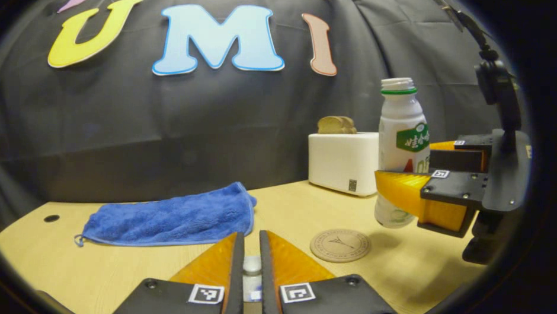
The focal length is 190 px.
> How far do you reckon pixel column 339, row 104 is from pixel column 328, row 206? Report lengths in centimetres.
41.7 centimetres
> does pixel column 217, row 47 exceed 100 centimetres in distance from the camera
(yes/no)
No
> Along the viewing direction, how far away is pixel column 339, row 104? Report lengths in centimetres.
63.0 centimetres
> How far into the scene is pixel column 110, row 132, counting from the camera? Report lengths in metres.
0.344 metres
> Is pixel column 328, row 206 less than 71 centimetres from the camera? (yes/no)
Yes
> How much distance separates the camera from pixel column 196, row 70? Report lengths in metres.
0.425 metres
